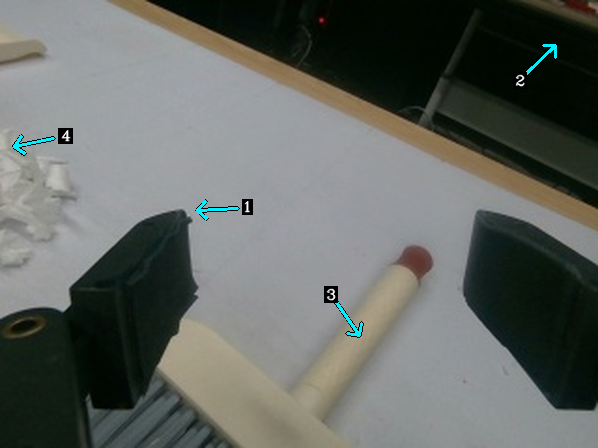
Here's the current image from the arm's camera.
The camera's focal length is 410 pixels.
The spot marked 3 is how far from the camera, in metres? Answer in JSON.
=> {"estimate_m": 0.224}
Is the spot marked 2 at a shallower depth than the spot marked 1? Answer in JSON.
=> {"estimate": false}
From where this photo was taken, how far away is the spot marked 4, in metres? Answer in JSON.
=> {"estimate_m": 0.234}
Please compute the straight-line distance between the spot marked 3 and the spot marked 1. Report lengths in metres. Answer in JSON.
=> {"estimate_m": 0.138}
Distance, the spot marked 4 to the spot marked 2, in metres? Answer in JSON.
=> {"estimate_m": 1.547}
